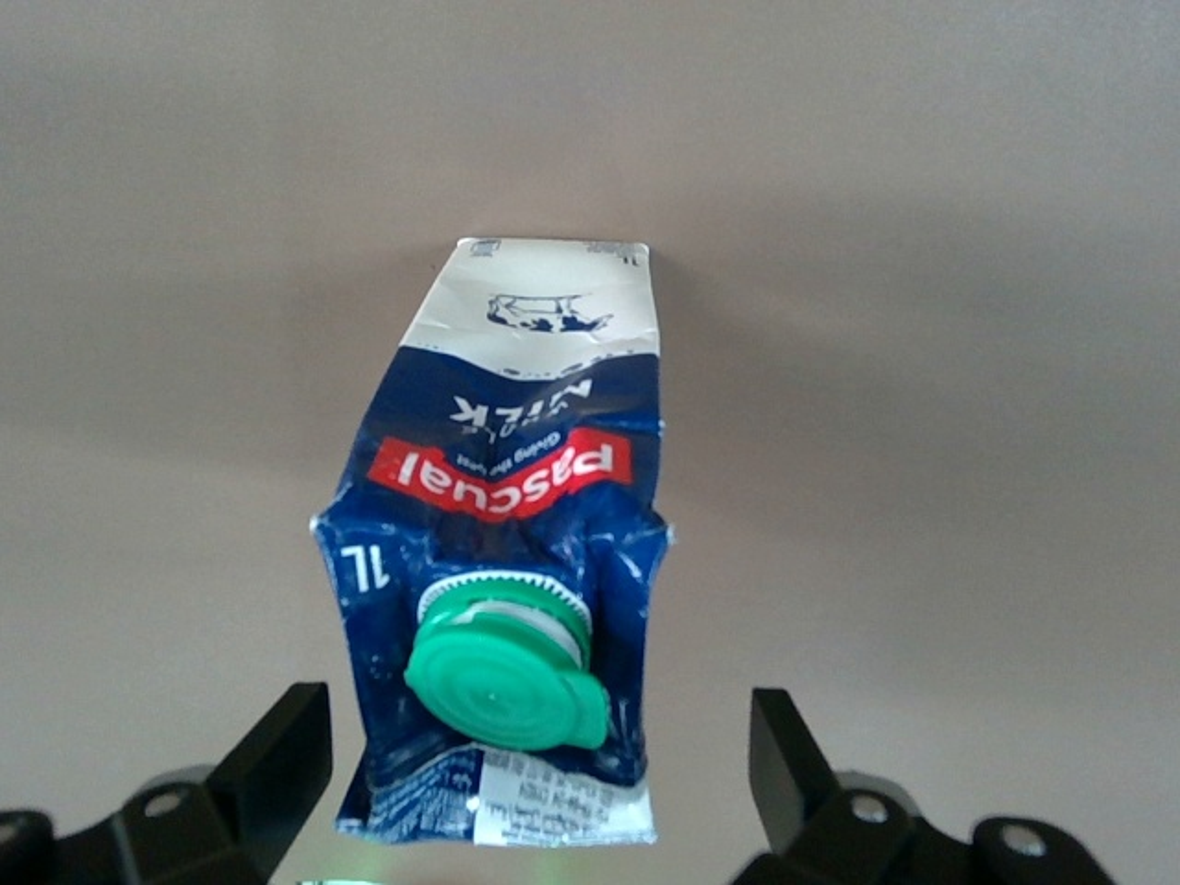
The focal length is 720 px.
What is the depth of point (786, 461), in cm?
32.2
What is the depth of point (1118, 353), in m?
0.293
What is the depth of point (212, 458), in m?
0.326
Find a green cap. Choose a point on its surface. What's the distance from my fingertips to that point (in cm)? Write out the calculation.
Where the fingertips would meet: pixel (547, 705), depth: about 16.4 cm
Green cap: pixel (498, 668), depth: about 11.1 cm
Ahead = object depth - fingertip depth = 11.1 - 16.4 = -5.3 cm
Right of the fingertips: about -0.4 cm
Down from the fingertips: about -2.5 cm
Total distance = sqrt(ahead^2 + right^2 + down^2) = sqrt((-5.3)^2 + (-0.4)^2 + (-2.5)^2) = 5.9 cm
